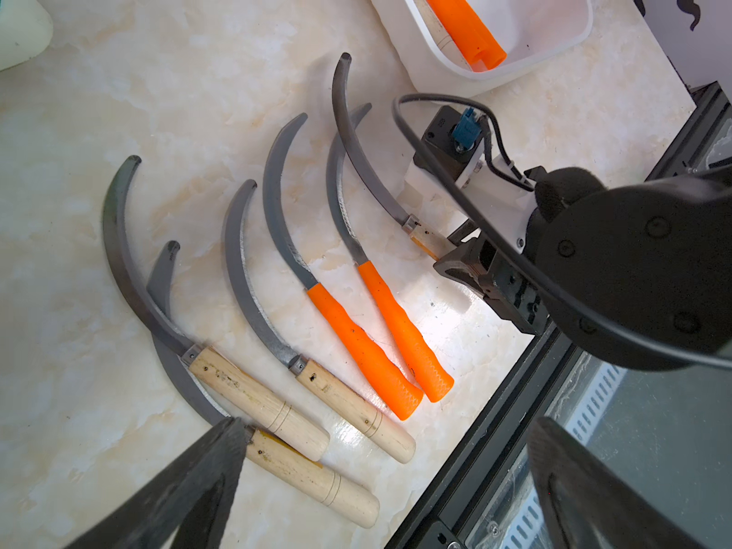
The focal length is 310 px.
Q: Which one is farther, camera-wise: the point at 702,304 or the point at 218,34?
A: the point at 218,34
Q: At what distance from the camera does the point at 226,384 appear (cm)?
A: approx. 24.9cm
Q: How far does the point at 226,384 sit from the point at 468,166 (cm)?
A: approx. 23.1cm
